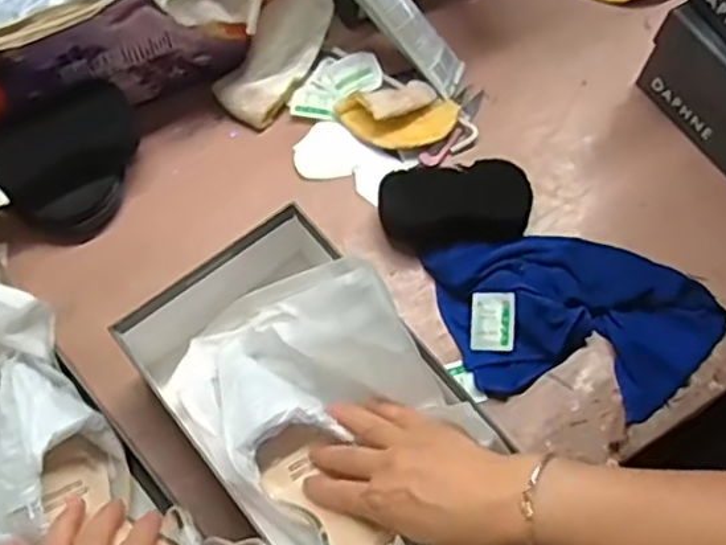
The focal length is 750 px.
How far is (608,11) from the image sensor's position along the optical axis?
73.2 centimetres

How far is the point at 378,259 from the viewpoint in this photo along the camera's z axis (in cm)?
63.1

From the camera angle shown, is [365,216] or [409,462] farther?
[365,216]

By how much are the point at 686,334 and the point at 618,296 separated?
0.06m

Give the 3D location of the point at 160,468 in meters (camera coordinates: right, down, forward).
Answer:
(-0.149, 0.145, 0.557)

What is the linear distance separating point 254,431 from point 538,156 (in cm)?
34.8

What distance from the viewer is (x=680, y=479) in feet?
1.35

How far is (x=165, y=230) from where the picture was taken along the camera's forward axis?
2.138ft

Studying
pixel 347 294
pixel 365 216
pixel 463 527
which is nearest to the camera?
pixel 463 527

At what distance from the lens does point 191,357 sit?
0.56 metres

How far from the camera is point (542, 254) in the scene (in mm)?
604

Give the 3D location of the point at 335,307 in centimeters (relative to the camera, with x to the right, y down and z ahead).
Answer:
(-1.9, 2.4, 52.0)

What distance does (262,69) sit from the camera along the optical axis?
2.186ft

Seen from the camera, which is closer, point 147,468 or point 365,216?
point 147,468

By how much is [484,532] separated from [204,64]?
459 millimetres

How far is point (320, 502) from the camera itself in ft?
1.66

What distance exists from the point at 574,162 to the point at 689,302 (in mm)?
157

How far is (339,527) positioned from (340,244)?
237mm

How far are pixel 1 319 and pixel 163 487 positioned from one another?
164 mm

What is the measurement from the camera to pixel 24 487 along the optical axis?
48.2 cm

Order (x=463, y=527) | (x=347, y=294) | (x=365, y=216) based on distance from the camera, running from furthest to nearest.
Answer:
1. (x=365, y=216)
2. (x=347, y=294)
3. (x=463, y=527)

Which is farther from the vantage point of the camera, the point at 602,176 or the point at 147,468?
the point at 602,176

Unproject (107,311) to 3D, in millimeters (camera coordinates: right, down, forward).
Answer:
(-212, 32, 627)
